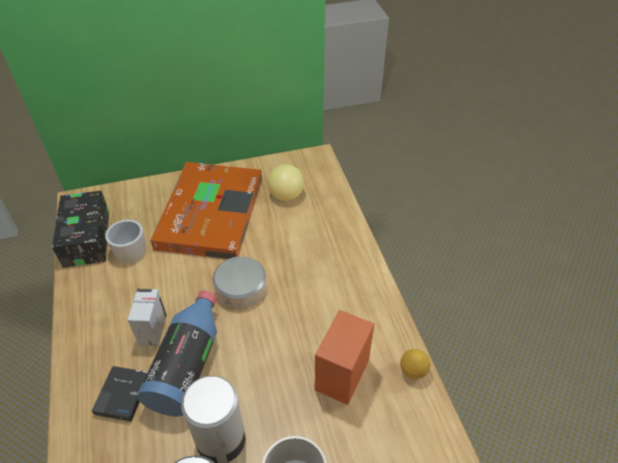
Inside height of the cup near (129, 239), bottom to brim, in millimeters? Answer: 47
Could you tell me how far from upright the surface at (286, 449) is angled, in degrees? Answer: 2
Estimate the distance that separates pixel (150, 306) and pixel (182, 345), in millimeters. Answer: 86
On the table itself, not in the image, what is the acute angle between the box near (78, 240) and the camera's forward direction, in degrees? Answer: 10
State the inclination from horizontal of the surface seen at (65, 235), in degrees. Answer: 0
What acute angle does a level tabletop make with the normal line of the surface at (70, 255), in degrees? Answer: 0
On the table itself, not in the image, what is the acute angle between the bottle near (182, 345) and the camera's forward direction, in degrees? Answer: 13
